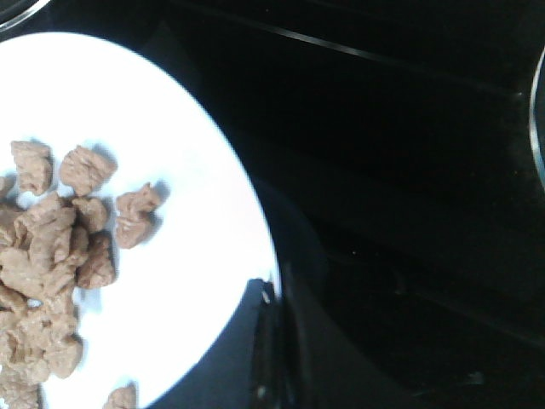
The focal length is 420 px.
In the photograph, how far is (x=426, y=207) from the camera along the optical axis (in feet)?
0.608

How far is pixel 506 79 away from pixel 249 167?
122 millimetres

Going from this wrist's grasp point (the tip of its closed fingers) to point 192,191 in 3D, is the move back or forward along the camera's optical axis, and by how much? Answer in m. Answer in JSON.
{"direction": "forward", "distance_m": 0.020}

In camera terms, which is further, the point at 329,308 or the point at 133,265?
the point at 329,308

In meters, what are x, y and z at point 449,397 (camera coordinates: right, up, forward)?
(0.072, -0.081, 0.169)

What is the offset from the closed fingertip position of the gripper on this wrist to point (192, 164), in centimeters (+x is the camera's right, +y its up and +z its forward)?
(-2.8, 4.2, 1.9)

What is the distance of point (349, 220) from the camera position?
0.190m

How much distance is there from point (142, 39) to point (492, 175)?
0.189 metres

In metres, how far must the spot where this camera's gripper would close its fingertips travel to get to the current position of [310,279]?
0.072

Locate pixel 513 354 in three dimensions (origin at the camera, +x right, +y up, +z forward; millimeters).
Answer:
(97, -63, 168)

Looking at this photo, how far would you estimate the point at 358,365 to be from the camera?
2.84 inches

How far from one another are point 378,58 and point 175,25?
0.357ft

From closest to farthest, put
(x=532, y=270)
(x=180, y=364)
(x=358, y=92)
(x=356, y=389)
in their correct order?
1. (x=356, y=389)
2. (x=180, y=364)
3. (x=532, y=270)
4. (x=358, y=92)

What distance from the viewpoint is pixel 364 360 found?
74 mm

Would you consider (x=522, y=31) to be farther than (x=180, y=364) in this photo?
Yes

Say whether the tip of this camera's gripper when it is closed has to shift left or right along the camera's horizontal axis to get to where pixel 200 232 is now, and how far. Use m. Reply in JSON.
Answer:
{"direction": "left", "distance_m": 0.026}

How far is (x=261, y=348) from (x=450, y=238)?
130 mm

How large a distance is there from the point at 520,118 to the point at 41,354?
0.218m

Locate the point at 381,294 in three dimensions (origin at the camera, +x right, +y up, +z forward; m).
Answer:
(0.049, -0.043, 0.182)

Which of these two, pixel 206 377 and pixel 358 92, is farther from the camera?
pixel 358 92

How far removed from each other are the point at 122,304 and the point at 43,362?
0.041 m

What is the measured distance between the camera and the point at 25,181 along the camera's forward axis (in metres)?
0.163

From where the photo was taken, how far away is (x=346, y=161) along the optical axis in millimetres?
194

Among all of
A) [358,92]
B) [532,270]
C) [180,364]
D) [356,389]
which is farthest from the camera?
[358,92]

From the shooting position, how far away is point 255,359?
7.5 cm

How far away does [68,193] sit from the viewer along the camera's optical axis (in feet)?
0.523

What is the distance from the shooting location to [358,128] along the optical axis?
196 millimetres
